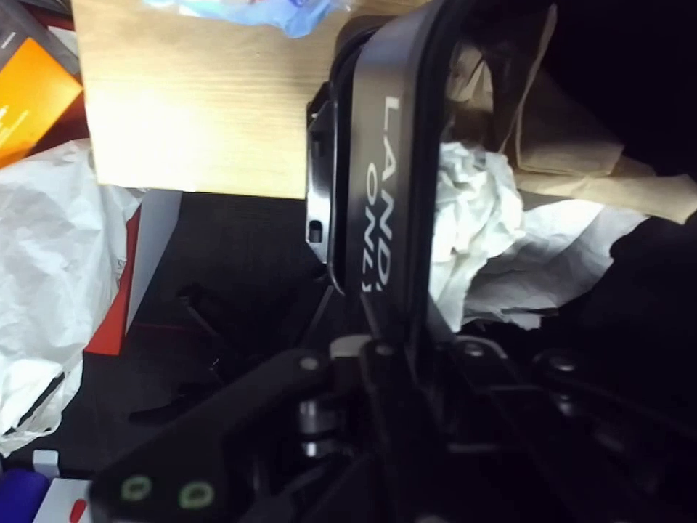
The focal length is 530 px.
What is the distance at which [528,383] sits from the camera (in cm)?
11.4

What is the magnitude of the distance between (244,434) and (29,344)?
58.8 cm

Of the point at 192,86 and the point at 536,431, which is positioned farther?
the point at 192,86

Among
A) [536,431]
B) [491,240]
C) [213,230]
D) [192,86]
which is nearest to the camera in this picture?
[536,431]

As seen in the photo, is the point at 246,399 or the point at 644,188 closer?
the point at 246,399

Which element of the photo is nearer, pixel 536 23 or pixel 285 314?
pixel 536 23

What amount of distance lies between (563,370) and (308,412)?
5.8 cm

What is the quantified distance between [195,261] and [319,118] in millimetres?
1179

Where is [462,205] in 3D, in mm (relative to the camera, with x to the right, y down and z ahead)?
(40, -20, 194)

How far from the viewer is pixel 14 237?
0.607 metres

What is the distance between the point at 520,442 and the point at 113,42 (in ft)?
1.746

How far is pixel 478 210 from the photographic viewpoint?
0.195 m

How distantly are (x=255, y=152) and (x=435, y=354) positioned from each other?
18.26 inches

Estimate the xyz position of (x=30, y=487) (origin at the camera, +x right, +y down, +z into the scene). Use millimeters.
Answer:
(-1059, 751, 1689)

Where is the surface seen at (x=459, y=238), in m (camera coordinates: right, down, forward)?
(0.039, -0.008, 0.195)

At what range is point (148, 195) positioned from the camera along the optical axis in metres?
0.875

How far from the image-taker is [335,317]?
145.9 centimetres

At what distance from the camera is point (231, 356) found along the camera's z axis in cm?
137.3

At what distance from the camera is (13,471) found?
1.721 m

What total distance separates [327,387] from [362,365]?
1.1 cm

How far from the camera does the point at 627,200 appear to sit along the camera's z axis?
220 millimetres

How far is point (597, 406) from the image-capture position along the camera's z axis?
0.115 m

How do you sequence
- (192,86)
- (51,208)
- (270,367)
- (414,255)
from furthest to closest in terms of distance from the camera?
(51,208) → (192,86) → (414,255) → (270,367)
